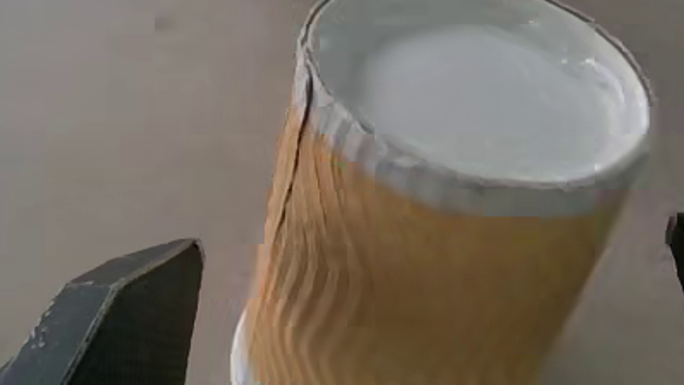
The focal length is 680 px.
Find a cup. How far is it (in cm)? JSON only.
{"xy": [464, 140], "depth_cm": 9.4}
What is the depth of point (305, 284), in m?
0.11
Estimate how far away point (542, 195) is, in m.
0.09
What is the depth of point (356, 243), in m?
0.10
